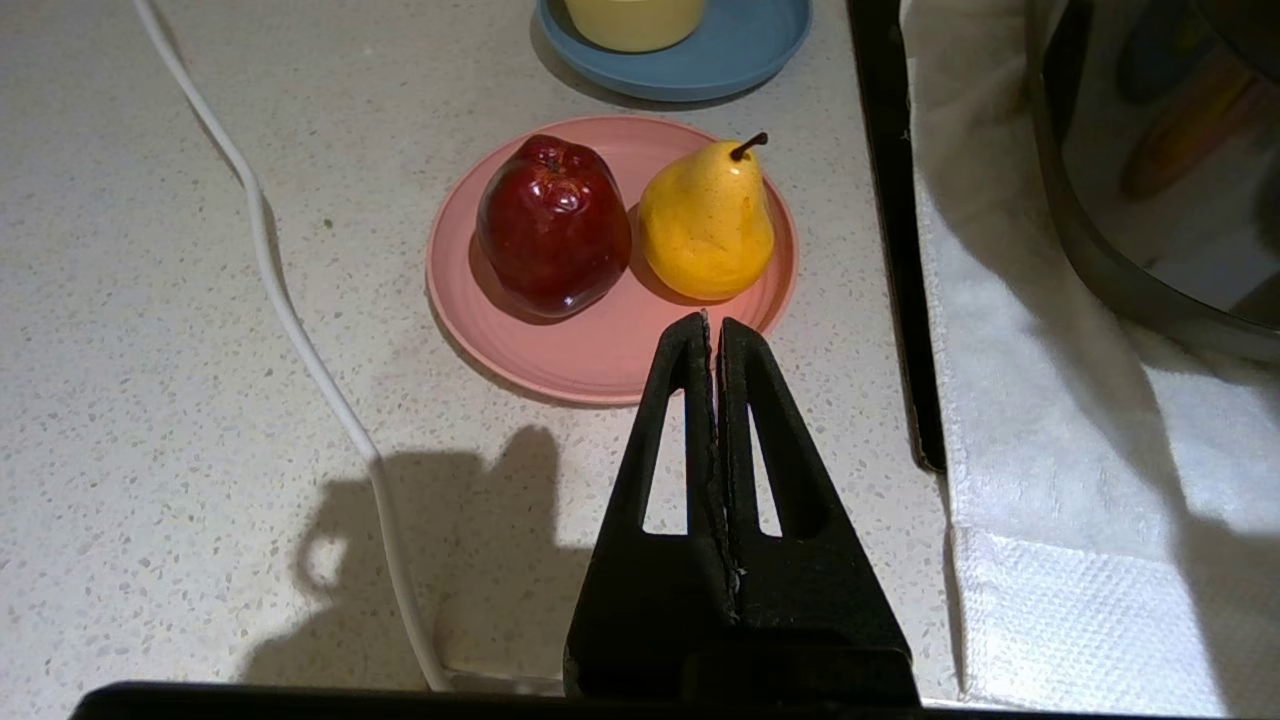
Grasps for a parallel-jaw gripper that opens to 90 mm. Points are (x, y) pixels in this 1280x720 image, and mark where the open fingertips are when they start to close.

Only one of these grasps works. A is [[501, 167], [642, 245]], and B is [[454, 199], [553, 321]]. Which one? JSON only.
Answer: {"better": "A", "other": "slips"}

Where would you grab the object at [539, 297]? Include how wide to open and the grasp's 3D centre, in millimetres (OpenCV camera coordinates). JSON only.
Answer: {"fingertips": [[460, 222], [635, 230]], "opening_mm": 84, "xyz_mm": [-45, -67, 308]}

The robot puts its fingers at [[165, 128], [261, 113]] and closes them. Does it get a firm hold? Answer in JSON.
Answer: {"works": true}

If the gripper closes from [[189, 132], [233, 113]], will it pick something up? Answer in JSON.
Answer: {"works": true}

